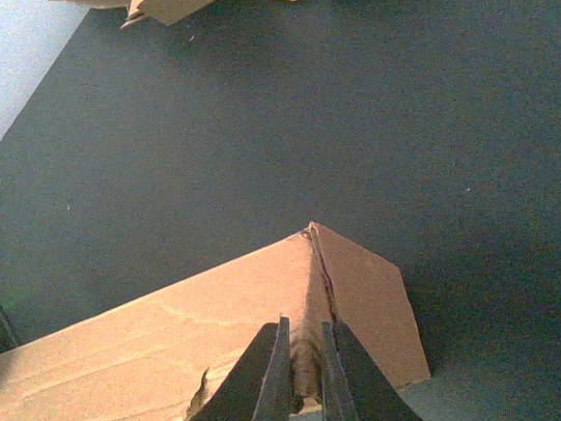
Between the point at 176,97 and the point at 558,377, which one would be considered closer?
the point at 558,377

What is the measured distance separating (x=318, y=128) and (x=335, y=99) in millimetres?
23

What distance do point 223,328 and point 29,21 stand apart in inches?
25.84

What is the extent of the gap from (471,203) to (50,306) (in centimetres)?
33.9

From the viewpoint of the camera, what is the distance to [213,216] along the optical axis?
28.6 cm

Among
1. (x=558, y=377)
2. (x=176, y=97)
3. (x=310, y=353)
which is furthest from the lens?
(x=176, y=97)

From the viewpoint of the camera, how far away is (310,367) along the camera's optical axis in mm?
95

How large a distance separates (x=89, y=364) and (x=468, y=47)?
24.3 centimetres

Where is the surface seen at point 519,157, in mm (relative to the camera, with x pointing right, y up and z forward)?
(115, 26, 190)

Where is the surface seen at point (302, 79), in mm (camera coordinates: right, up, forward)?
(16, 94, 288)

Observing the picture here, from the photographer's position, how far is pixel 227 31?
1.189 feet

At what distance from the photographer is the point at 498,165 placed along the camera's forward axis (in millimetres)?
194

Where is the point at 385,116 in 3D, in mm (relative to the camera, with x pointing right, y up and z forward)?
(63, 56, 239)

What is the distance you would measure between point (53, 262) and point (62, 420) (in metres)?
0.273

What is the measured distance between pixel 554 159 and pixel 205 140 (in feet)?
0.769

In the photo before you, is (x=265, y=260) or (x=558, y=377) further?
(x=558, y=377)

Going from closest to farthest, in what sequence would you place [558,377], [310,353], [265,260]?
[310,353] < [265,260] < [558,377]

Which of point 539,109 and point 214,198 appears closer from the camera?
point 539,109

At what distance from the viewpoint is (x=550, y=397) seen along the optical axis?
15.2 cm

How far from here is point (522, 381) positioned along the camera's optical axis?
15.9 cm

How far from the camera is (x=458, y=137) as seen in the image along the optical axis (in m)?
0.210

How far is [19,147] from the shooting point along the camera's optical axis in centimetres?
51.6

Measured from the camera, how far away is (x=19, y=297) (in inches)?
15.05
